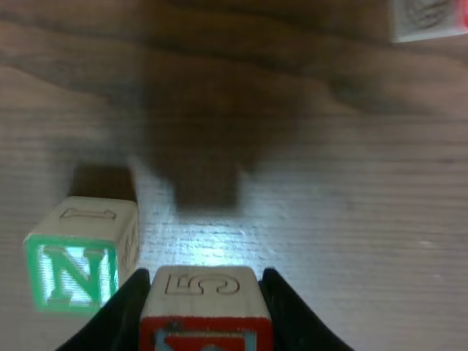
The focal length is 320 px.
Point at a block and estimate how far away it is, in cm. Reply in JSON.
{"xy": [205, 313], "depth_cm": 7.0}
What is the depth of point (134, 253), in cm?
12.4
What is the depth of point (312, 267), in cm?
13.5
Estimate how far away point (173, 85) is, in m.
0.112
